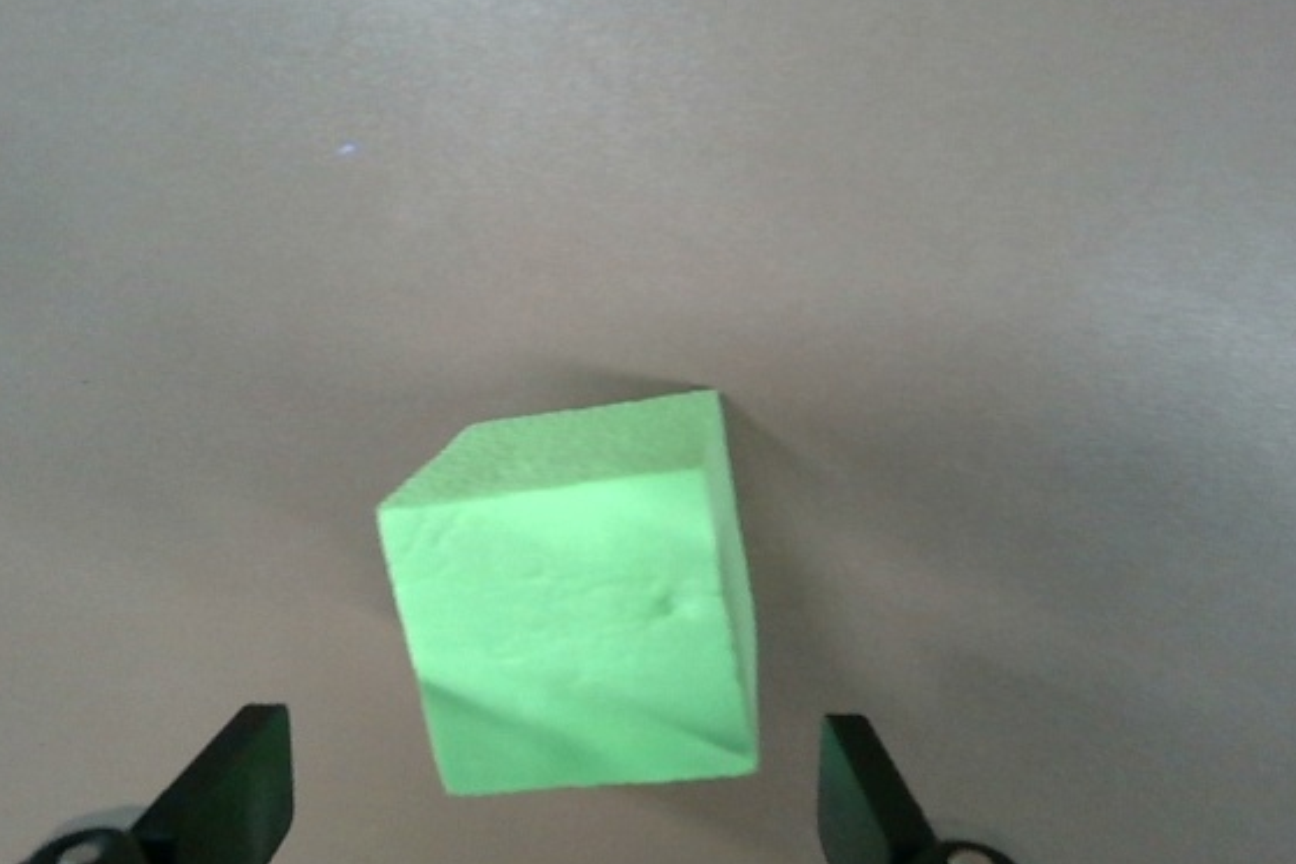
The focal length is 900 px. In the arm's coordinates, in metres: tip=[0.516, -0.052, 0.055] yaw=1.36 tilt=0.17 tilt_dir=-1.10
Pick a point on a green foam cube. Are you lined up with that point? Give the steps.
Green foam cube: pixel (572, 600)
Going straight down, the gripper lands at: (561, 746)
Offset right in the image ≈ 0.003 m
Offset up in the image ≈ 0.029 m
Image right, in the arm's axes = (cos(yaw), sin(yaw)) = (cos(1.36), sin(1.36)) = (0.209, 0.978)
Image up, in the arm's axes = (-sin(yaw), cos(yaw)) = (-0.978, 0.209)
Move = offset right * image right + offset up * image up = 0.003 * (0.209, 0.978) + 0.029 * (-0.978, 0.209) = (-0.028, 0.009) m
Goal = tip + move = (0.516, -0.052) + (-0.028, 0.009) = (0.488, -0.043) m
Distance to move = sqrt((-0.028)^2 + 0.009^2) = 0.029 m
Lined up (within 0.02 m)? 0.029 >= 0.02, so no
